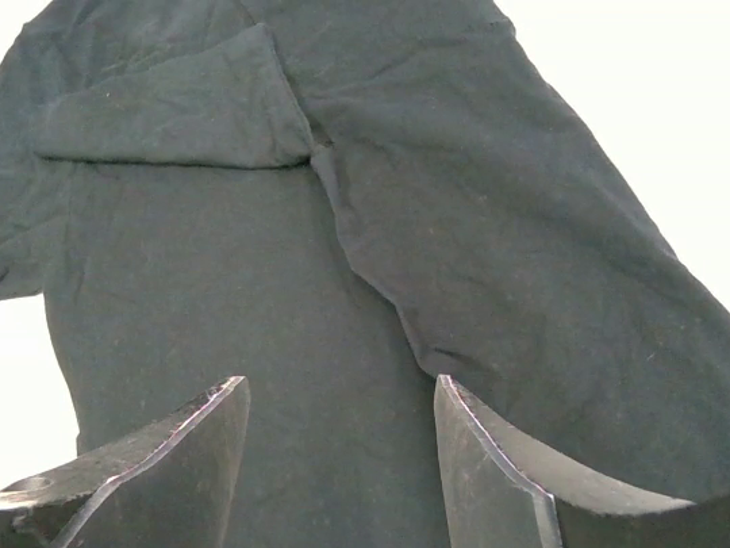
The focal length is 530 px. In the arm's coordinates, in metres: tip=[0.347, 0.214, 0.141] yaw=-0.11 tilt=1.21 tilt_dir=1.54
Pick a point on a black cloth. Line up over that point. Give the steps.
Black cloth: at (333, 202)
Where the gripper would land: (399, 439)
Offset right in the image ≈ -0.035 m
Offset up in the image ≈ 0.133 m
Image right, in the arm's axes = (cos(yaw), sin(yaw)) = (cos(-0.11), sin(-0.11)) = (0.994, -0.110)
Image up, in the arm's axes = (-sin(yaw), cos(yaw)) = (0.110, 0.994)
Move = offset right × image right + offset up × image up = -0.035 × (0.994, -0.110) + 0.133 × (0.110, 0.994) = (-0.020, 0.136) m
Goal = tip + move = (0.347, 0.214) + (-0.020, 0.136) = (0.327, 0.350) m
Distance to move = √((-0.020)² + 0.136²) = 0.137 m
Lined up before moving (within 0.02 m)? 0.137 ≥ 0.02, so no
